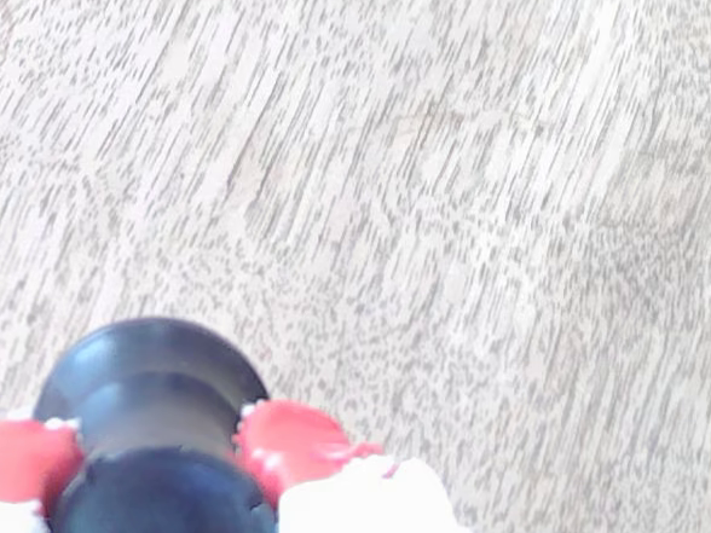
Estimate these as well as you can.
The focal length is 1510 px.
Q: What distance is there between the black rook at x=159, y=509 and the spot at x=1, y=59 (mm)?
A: 111 mm
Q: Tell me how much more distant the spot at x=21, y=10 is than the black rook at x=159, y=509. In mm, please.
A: 95 mm
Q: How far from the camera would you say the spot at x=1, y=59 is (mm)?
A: 206 mm
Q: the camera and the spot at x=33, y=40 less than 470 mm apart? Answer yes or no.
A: Yes
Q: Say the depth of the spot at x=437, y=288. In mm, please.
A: 211 mm
